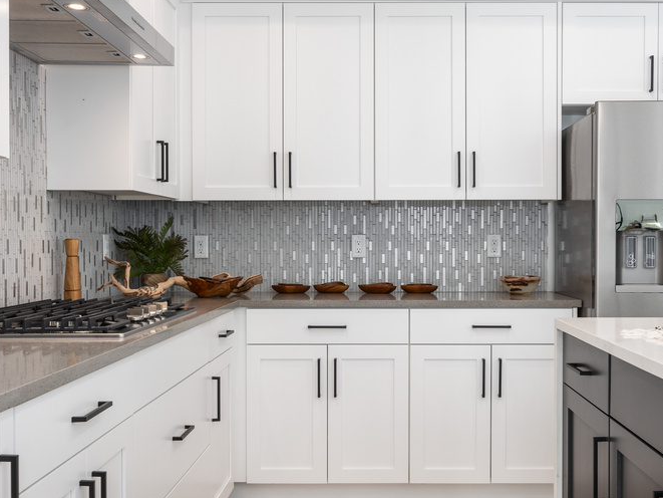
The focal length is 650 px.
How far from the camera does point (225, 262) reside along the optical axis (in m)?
3.44

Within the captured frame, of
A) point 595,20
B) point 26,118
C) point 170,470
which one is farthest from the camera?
point 595,20

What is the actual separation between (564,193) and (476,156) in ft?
1.51

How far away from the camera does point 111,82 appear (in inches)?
101

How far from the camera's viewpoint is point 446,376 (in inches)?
112

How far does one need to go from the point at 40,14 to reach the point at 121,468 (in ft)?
4.19

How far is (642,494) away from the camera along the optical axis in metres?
1.29

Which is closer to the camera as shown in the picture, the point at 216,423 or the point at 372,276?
the point at 216,423

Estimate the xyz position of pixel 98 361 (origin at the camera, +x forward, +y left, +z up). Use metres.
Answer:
(1.47, 0.51, -0.25)

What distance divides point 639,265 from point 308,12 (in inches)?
73.7

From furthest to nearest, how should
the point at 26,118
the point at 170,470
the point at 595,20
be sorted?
the point at 595,20 > the point at 26,118 > the point at 170,470

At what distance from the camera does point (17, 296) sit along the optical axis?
7.85 ft

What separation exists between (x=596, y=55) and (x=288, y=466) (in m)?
2.34

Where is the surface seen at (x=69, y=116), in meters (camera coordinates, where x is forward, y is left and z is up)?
(2.59, 1.00, 0.51)

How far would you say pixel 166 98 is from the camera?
297 centimetres

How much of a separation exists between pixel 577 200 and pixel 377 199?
2.98 feet

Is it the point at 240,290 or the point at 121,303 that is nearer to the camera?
the point at 121,303

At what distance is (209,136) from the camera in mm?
3127

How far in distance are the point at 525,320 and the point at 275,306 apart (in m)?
1.09

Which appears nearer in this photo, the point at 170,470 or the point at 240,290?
the point at 170,470

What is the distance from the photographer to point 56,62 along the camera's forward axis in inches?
99.2

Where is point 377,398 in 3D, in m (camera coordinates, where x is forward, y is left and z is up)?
(2.86, -0.20, -0.65)

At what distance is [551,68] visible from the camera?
2.99m
